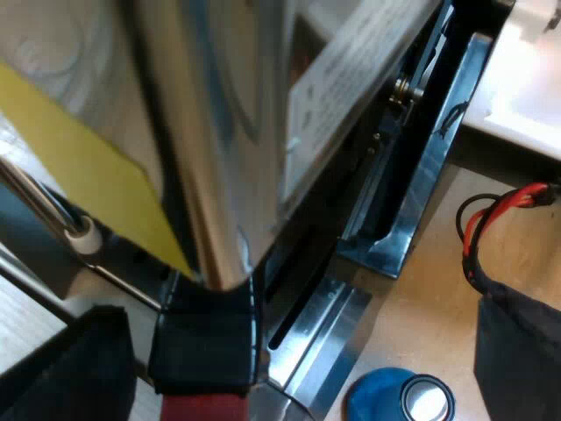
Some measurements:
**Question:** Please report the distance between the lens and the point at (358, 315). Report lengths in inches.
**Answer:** Approx. 10.3 in

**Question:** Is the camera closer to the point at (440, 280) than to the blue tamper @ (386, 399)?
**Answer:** No

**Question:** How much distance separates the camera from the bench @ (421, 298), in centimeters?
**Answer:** Approx. 32.1 cm

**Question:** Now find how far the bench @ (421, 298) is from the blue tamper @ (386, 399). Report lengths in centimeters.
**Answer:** Approx. 8.6 cm

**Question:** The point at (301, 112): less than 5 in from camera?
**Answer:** Yes

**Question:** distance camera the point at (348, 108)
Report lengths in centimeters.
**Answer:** Approx. 8.2 cm

